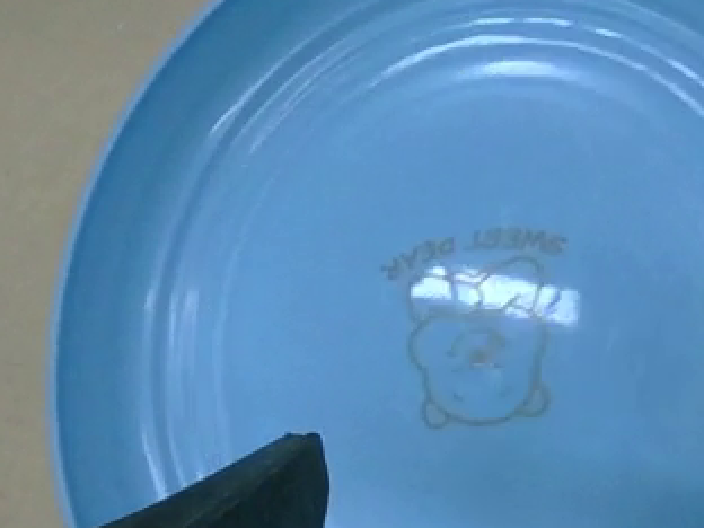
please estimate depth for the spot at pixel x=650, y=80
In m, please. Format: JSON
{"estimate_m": 0.205}
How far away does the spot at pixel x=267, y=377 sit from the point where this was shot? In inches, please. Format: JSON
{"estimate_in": 9.7}
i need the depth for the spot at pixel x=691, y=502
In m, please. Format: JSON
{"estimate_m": 0.196}
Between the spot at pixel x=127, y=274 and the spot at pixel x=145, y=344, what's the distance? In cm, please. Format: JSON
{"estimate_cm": 1.7}
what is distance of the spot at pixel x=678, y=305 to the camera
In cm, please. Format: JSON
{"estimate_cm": 20.0}
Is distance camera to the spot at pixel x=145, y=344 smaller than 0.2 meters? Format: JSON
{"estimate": false}
